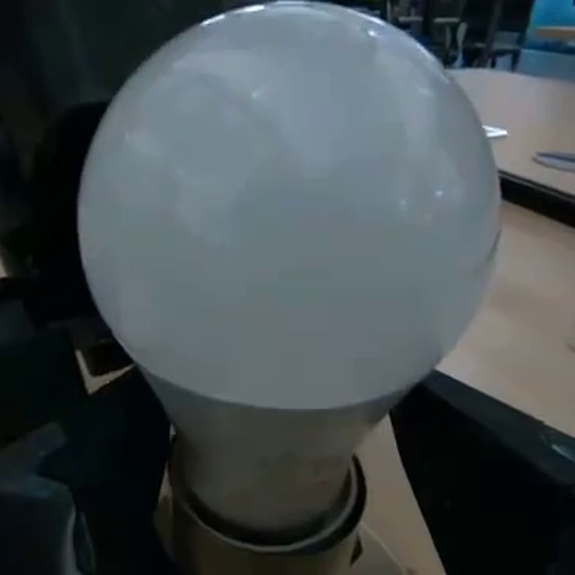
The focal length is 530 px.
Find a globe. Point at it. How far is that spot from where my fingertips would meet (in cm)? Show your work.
Where the fingertips would meet: at (281, 378), depth ≈ 10.9 cm
Globe: at (291, 210), depth ≈ 5.9 cm
Ahead = object depth − fingertip depth = 5.9 − 10.9 = -5.0 cm
Right of the fingertips ≈ -0.4 cm
Down from the fingertips ≈ -2.7 cm
Distance = √(ahead² + right² + down²) = √((-5.0)² + (-0.4)² + (-2.7)²) = 5.7 cm
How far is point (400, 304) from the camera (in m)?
0.06
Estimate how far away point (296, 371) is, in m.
0.06
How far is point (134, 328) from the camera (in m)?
0.07
